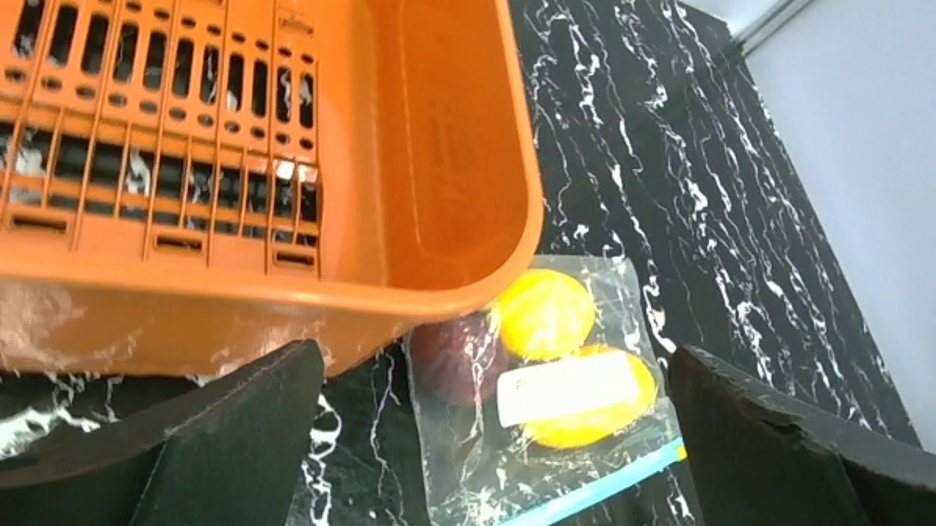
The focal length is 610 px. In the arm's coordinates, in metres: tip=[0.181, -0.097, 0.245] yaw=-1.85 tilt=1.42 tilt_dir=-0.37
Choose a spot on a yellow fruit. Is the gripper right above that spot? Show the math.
Yellow fruit: pixel (543, 313)
Going straight down, the gripper lands at: (273, 501)
Gap right in the picture ~ 0.145 m
Gap up in the picture ~ 0.131 m
Picture right, in the arm's axes = (cos(yaw), sin(yaw)) = (cos(-1.85), sin(-1.85)) = (-0.276, -0.961)
Picture up, in the arm's axes = (-sin(yaw), cos(yaw)) = (0.961, -0.276)
Move = gap right * picture right + gap up * picture up = 0.145 * (-0.276, -0.961) + 0.131 * (0.961, -0.276) = (0.086, -0.176) m
Goal = tip + move = (0.181, -0.097) + (0.086, -0.176) = (0.267, -0.273) m
Distance to move = sqrt(0.086**2 + (-0.176)**2) = 0.196 m
Lined up (within 0.02 m)? 0.196 >= 0.02, so no
